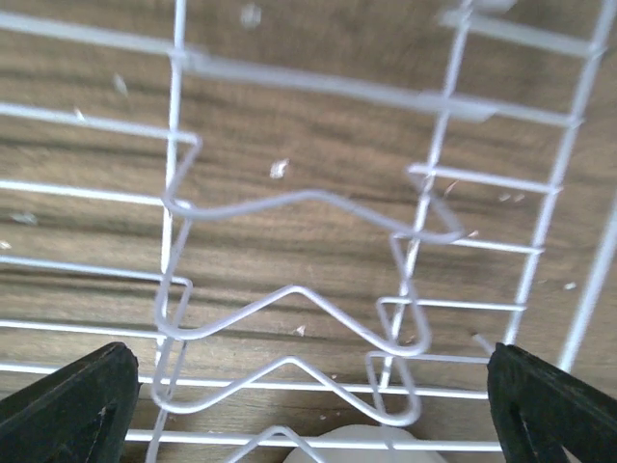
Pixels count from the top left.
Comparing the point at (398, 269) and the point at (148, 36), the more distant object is the point at (398, 269).
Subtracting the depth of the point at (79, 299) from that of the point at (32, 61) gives -2.6 centimetres.
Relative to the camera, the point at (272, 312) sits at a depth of 19.8 centimetres.
